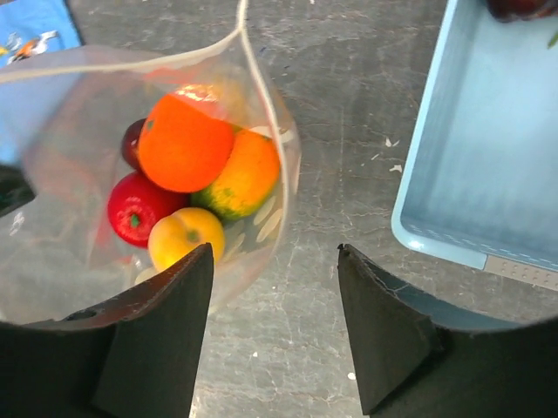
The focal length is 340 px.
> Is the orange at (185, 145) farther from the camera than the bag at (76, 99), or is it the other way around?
The bag
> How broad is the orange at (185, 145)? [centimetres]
6.2 centimetres
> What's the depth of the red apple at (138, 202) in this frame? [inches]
11.7 inches
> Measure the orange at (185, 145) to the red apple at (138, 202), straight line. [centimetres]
9.0 centimetres
